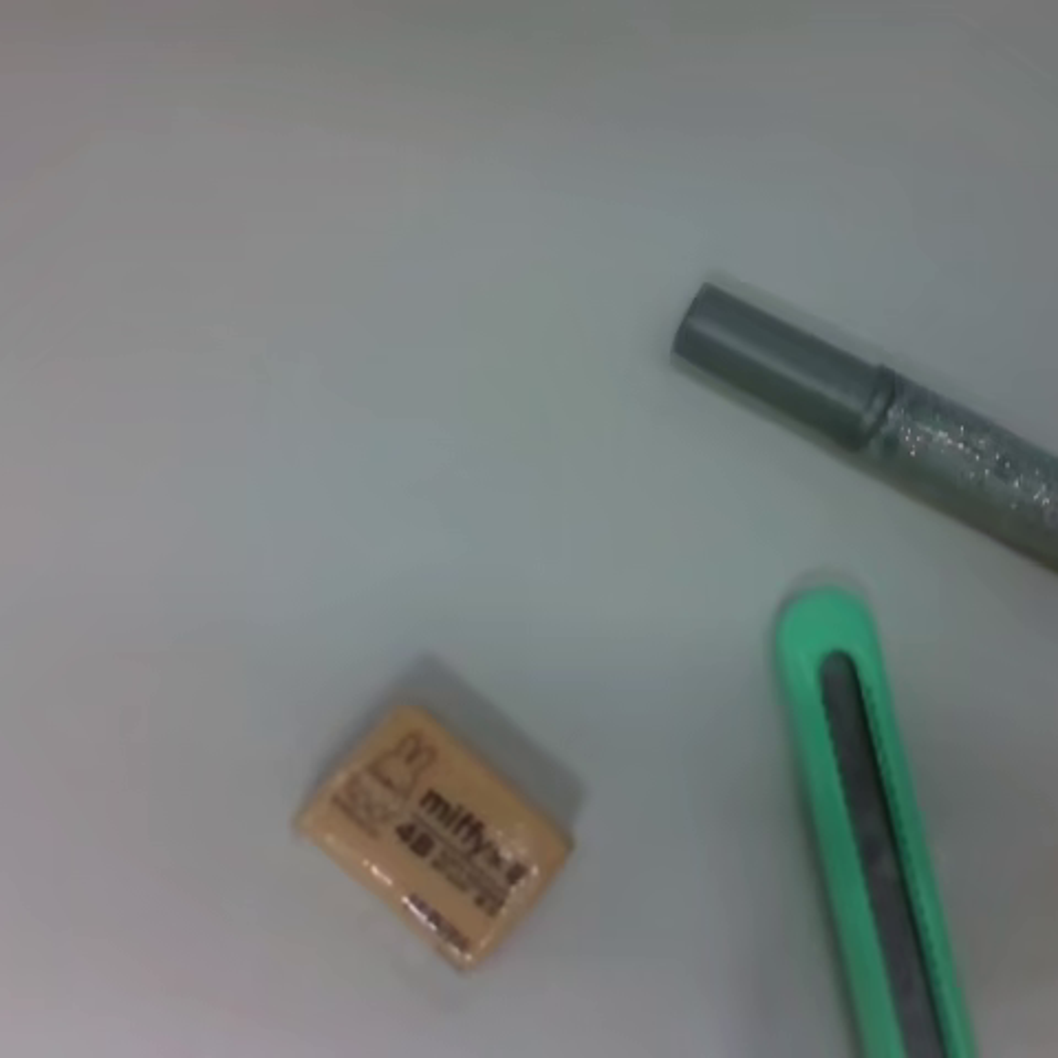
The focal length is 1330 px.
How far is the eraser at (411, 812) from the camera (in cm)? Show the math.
Actual size ~ 3.1 cm
Edge pixels: (348, 758), (525, 910)
Size in pixels = sqrt((525 - 348)**2 + (910 - 758)**2) = 233 px
Distance from the camera = focal length * actual size / size in pixels = 1330 * 3.1 / 233 = 17.7 cm
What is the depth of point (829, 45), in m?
0.22
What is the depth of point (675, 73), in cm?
21.4
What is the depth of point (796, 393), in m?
0.20
